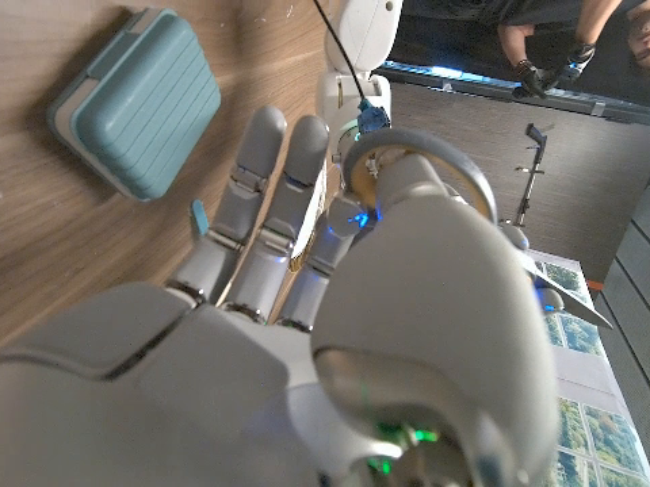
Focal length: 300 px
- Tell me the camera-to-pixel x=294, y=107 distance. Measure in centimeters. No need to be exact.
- Estimated at 53 centimetres.
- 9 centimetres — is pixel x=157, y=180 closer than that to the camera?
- no
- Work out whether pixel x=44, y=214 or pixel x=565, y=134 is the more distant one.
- It would be pixel x=565, y=134.
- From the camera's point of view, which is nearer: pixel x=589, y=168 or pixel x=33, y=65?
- I'd say pixel x=33, y=65.
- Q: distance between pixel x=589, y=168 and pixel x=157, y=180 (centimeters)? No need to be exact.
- Roughly 231 centimetres.
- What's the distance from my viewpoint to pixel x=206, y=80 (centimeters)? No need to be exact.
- Estimated at 25 centimetres.
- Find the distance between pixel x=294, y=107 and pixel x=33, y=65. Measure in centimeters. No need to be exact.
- Looks like 38 centimetres.
